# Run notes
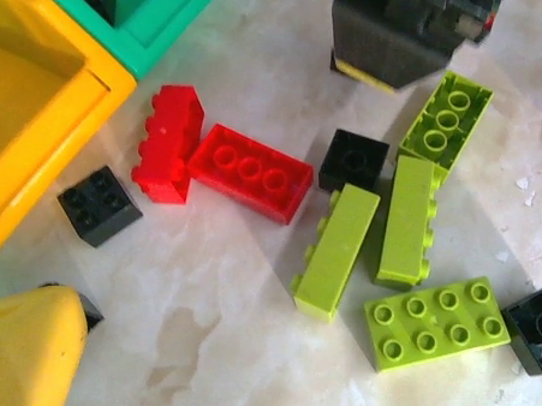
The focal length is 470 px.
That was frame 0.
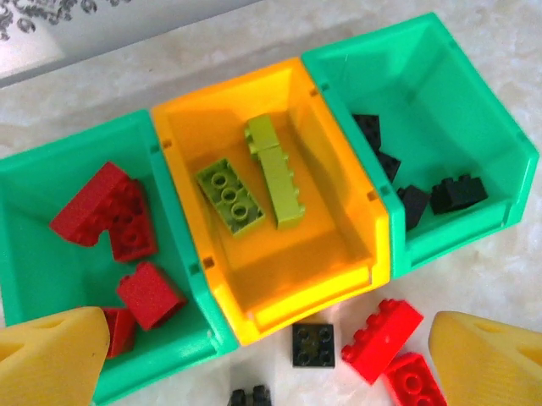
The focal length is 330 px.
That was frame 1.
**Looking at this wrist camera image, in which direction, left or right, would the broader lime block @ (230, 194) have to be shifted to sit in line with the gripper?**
right

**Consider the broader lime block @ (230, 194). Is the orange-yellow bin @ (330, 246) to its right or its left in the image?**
right

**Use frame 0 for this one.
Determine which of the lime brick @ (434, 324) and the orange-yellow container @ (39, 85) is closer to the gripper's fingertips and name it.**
lime brick

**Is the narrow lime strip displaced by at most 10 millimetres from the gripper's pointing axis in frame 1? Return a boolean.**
false

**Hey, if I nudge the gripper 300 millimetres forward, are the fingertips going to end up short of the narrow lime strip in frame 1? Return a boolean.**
false

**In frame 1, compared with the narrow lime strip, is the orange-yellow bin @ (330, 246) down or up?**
down

